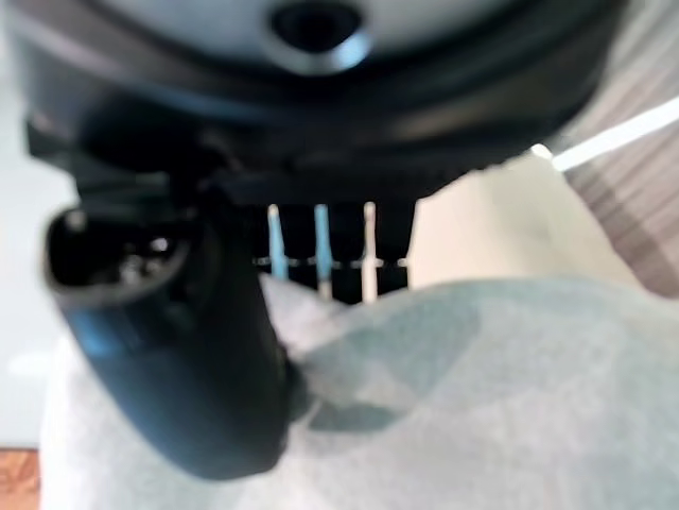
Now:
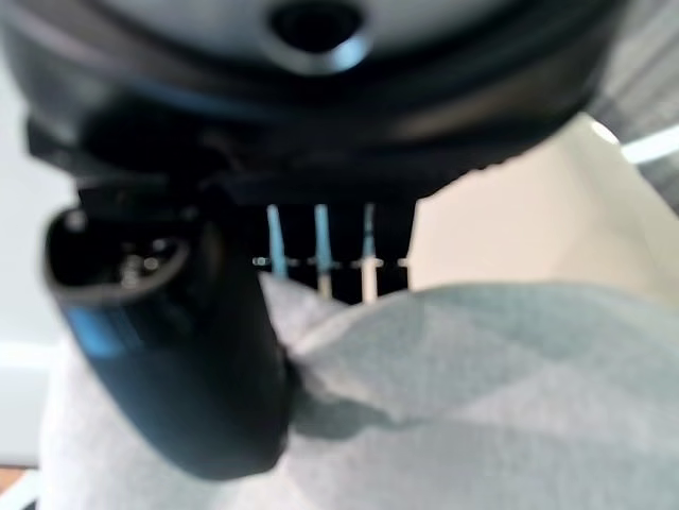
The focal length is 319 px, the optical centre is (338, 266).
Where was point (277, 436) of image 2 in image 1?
on the gripper
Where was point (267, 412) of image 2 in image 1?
on the gripper
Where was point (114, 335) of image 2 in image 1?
on the gripper
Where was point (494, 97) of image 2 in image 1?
on the gripper
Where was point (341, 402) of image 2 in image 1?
moved
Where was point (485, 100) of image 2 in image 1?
on the gripper
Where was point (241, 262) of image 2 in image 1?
on the gripper
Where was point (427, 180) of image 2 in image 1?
on the gripper
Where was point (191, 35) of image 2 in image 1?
on the gripper
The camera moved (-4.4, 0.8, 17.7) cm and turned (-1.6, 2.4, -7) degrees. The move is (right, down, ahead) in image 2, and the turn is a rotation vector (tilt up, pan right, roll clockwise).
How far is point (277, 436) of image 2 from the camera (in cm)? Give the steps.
Match in image 1: it moves with the camera, so can't triangulate
Depth by eye: about 9.1 cm
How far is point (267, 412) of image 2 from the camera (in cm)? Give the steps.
Match in image 1: it moves with the camera, so can't triangulate
Depth by eye: about 8.6 cm
